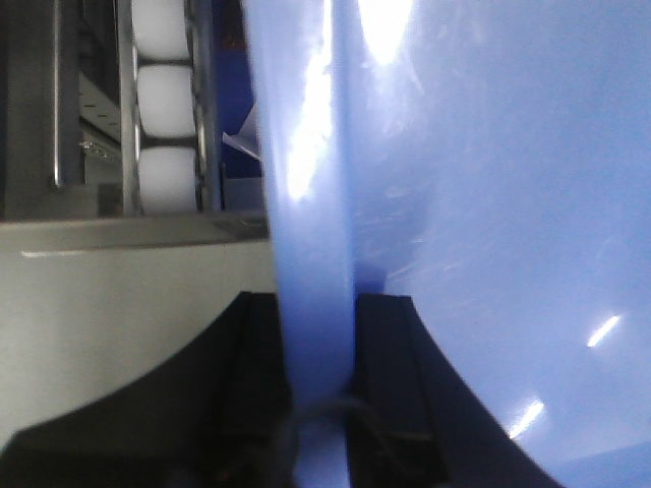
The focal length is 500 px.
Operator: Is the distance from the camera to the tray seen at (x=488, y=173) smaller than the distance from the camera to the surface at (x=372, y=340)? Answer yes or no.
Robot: No
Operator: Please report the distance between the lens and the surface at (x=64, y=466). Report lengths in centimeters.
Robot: 5.2cm
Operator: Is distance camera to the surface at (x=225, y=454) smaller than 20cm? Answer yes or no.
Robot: Yes
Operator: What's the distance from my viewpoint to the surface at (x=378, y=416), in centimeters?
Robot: 7.0cm
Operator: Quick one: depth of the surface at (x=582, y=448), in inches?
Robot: 6.9in
